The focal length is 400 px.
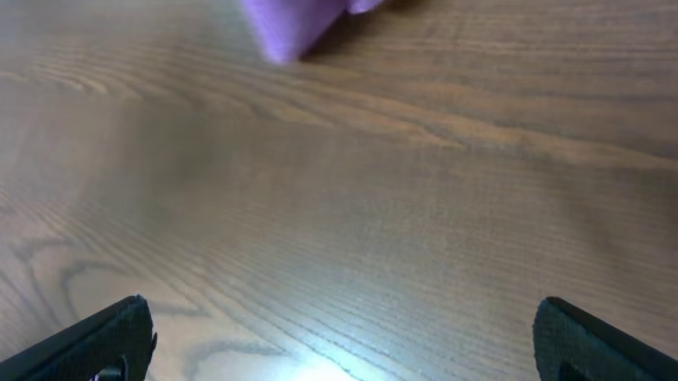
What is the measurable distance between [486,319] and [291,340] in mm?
138

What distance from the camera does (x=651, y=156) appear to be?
0.755 feet

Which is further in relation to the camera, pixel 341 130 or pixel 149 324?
pixel 341 130

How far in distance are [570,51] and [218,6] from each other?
0.37 metres

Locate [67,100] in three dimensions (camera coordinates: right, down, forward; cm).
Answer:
(-37.1, -12.3, 53.1)

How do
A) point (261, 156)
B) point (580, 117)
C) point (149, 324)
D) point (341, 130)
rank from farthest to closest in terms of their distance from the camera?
point (261, 156) → point (341, 130) → point (580, 117) → point (149, 324)

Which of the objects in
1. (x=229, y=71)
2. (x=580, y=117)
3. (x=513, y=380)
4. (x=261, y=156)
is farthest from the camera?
(x=229, y=71)

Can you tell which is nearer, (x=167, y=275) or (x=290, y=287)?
(x=290, y=287)

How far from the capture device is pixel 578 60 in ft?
0.86

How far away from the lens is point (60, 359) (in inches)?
2.57

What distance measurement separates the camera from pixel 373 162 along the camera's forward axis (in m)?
0.31

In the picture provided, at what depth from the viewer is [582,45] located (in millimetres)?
265

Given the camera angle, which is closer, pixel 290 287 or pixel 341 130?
pixel 290 287

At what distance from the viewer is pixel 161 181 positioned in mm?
402

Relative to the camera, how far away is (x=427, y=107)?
0.30 m

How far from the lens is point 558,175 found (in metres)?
0.25

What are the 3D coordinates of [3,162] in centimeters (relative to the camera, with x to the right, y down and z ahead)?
(-48.1, -4.0, 55.7)

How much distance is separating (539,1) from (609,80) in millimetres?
82

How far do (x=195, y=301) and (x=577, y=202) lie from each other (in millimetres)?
300

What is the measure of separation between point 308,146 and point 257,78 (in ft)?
0.34

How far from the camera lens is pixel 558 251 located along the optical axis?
237 mm

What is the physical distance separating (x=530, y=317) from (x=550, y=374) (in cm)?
16.4

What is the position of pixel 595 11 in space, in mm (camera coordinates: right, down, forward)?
(177, -124, 268)
